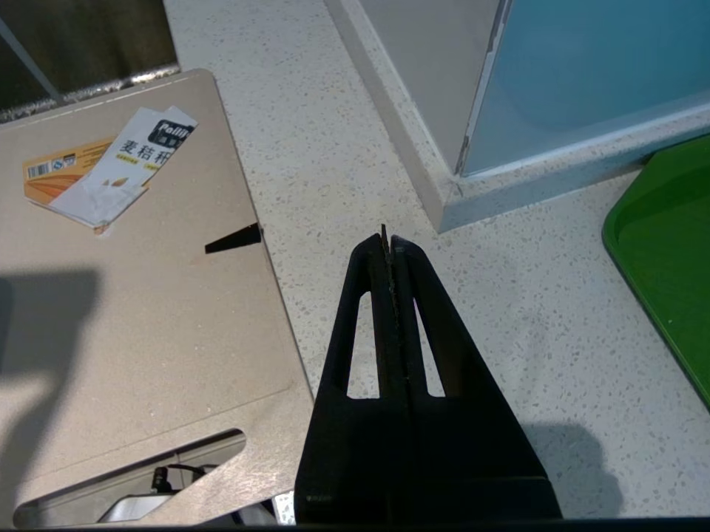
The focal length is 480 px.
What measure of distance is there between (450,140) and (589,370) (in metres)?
0.186

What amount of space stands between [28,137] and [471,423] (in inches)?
19.48

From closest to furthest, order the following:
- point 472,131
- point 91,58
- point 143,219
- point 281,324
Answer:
1. point 472,131
2. point 281,324
3. point 143,219
4. point 91,58

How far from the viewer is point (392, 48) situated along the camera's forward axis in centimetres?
38.0

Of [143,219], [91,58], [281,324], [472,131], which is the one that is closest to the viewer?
[472,131]

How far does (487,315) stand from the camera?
354mm

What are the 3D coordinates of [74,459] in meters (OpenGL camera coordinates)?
(-0.191, -0.132, -0.316)

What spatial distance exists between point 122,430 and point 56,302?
11.8 centimetres

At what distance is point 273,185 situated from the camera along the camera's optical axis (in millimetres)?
404

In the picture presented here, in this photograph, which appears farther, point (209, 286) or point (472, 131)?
point (209, 286)

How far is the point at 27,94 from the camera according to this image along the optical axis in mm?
703

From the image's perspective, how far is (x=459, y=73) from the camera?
0.932ft

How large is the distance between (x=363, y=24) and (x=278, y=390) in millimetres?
315

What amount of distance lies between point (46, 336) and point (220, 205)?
6.49 inches

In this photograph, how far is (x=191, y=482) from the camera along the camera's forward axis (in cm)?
31.0

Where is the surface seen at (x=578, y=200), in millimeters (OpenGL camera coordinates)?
(179, 53, -391)

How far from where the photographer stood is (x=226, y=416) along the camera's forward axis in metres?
0.326

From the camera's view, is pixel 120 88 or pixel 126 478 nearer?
pixel 126 478

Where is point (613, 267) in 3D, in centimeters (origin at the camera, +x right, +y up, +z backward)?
(19.4, -0.1, -36.8)

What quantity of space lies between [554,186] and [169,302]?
31.0cm

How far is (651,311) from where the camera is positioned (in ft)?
1.127

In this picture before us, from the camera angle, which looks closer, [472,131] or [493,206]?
[472,131]

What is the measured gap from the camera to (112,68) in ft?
2.331
